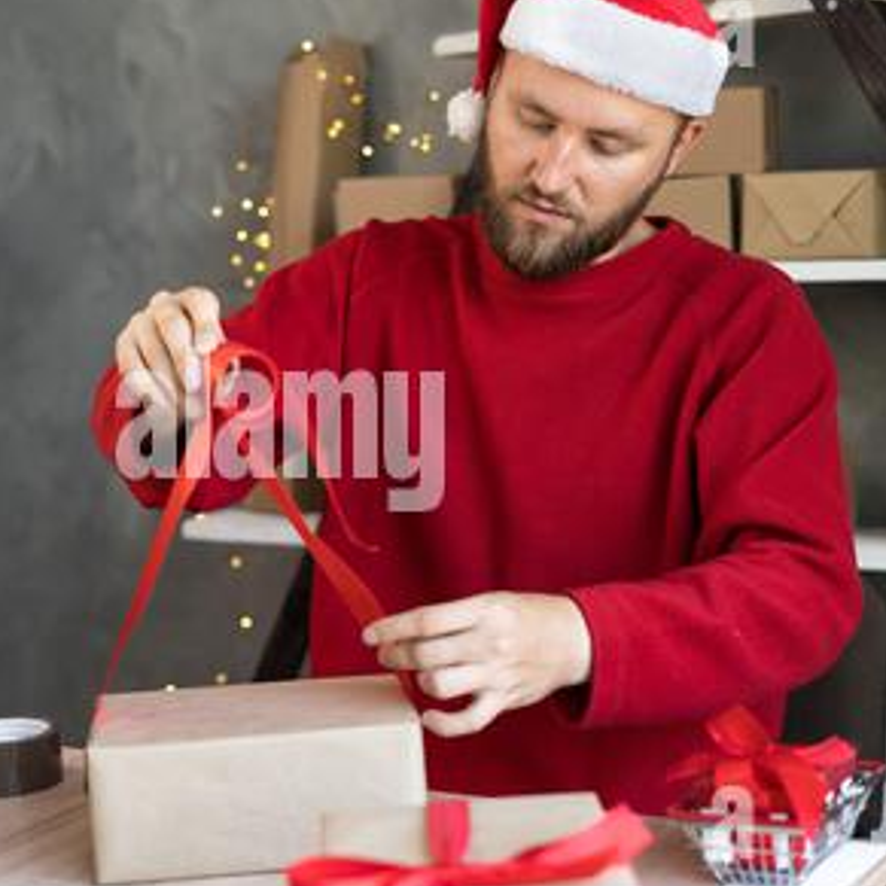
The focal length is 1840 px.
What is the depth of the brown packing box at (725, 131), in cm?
242.6
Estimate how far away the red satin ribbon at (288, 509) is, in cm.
125.9
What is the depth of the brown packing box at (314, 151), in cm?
285.9
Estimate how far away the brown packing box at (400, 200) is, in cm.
268.6
